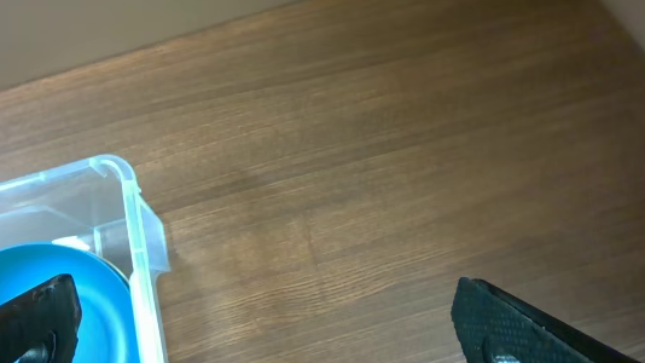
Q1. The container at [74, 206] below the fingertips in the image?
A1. no

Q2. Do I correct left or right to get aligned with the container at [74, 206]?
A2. left

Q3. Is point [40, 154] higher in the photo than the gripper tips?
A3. yes

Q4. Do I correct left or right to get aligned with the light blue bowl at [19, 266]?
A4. left

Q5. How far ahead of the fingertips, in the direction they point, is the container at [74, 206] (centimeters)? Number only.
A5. 24.3

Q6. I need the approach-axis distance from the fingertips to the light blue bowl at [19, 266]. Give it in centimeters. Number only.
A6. 21.6

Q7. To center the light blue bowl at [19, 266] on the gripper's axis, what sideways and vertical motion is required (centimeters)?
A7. left: 24.4 and down: 18.1

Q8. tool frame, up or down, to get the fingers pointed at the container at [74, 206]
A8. down

